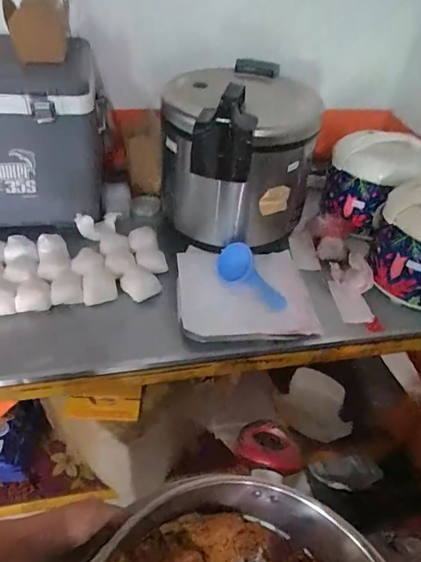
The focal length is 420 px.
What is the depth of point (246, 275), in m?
0.941
